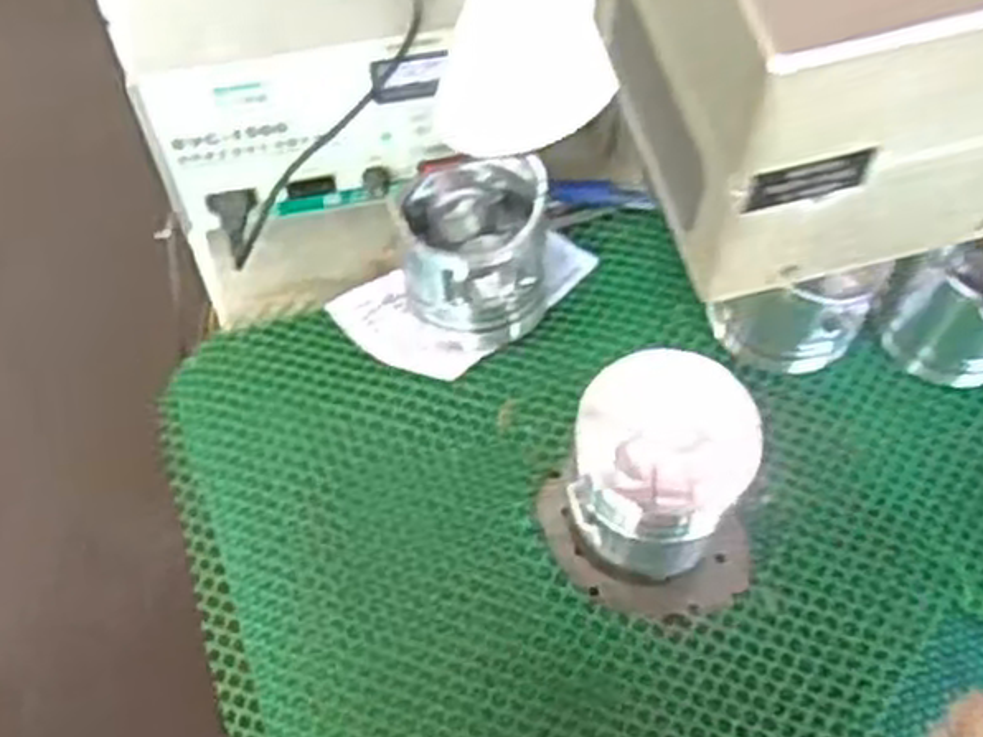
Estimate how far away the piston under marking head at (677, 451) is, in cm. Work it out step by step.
Edges: (661, 348), (661, 582)
Actual span ≈ 12.4 cm
Span in the image = 582 - 348 = 234 px
Focal length ≈ 1170 px
Distance from the camera = focal length * actual span / span in the image = 1170 * 12.4 / 234 = 62.0 cm
